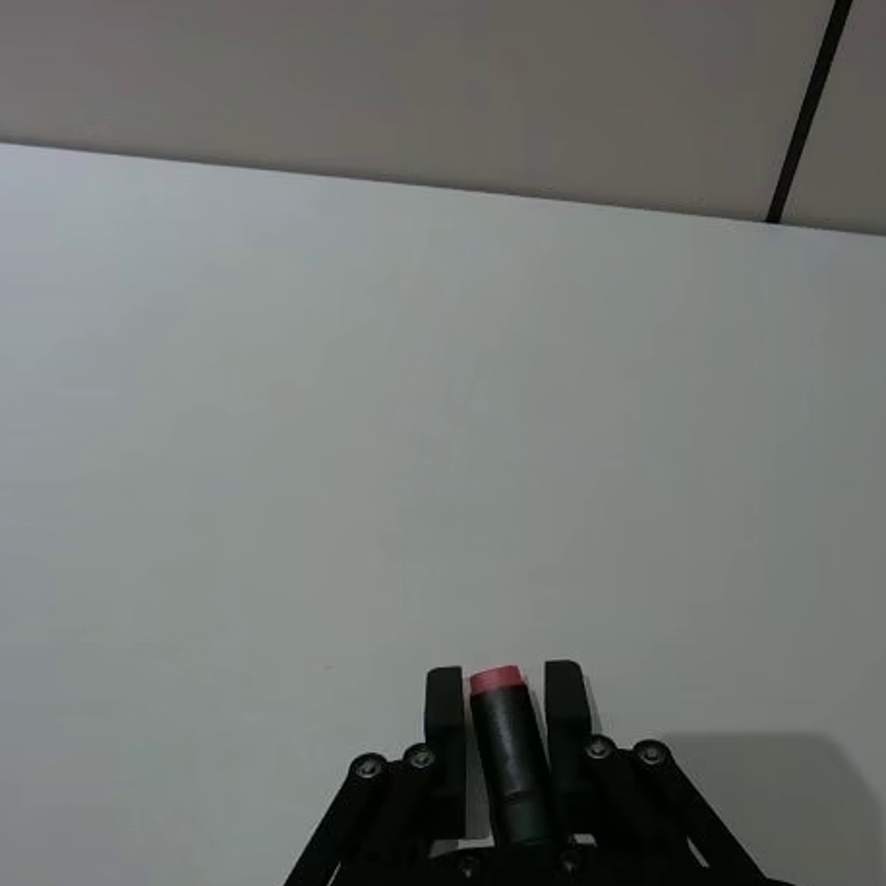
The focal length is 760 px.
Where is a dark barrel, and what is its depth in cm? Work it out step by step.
Location: (509, 757)
Edge pixels: (482, 763), (543, 752)
Apparent span = √((543 - 482)² + (763 - 752)²) = 62 px
Physical span ≈ 1.2 cm
Depth = focal length · physical span / apparent span = 760 · 1.2 / 62 = 14.7 cm
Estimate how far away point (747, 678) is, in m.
0.186
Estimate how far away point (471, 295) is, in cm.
25.3
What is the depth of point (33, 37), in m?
0.275
